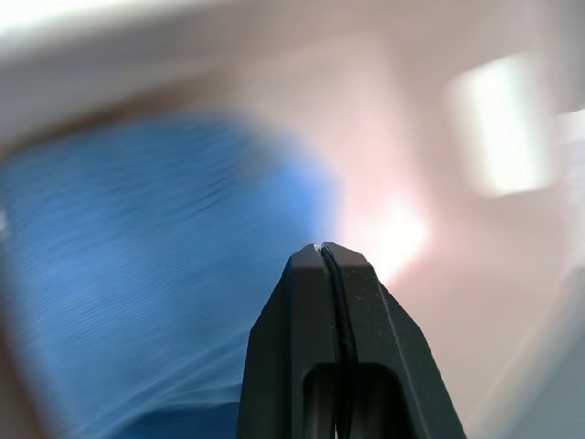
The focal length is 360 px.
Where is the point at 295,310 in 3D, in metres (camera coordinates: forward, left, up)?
(0.066, -0.001, -0.017)

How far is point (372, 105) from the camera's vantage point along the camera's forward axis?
203mm

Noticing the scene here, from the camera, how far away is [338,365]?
60 mm

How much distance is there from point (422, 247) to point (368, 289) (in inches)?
6.96

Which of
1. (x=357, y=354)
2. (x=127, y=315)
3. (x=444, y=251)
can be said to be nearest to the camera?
(x=357, y=354)

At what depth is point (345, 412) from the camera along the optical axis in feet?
0.203

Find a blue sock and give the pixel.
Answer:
[147,275]

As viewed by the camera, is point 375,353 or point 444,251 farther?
point 444,251

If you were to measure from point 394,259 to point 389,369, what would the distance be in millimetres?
179

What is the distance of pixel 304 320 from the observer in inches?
2.55

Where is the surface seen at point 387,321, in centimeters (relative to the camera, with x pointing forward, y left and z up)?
(6.6, -1.8, -1.9)

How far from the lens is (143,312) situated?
4.19 inches

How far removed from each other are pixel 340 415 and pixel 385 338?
15 millimetres

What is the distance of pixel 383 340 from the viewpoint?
6.2cm

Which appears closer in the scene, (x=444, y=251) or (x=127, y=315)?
(x=127, y=315)

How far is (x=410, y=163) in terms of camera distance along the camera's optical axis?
224mm

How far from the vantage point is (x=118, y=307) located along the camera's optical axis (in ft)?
0.343
